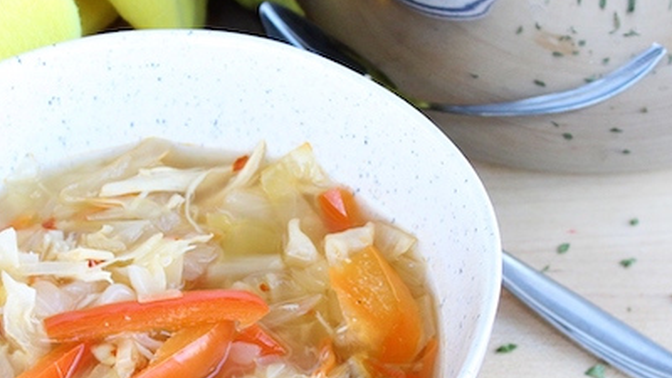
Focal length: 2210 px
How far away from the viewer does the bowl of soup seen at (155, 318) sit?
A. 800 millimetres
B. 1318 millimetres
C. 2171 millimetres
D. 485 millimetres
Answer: D. 485 millimetres
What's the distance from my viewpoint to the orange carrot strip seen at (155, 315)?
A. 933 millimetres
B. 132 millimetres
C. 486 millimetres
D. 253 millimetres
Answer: C. 486 millimetres
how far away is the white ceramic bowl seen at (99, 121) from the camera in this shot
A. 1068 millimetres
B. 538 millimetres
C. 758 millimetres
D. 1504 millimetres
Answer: B. 538 millimetres
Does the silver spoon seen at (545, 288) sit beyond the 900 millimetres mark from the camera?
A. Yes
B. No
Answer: B. No
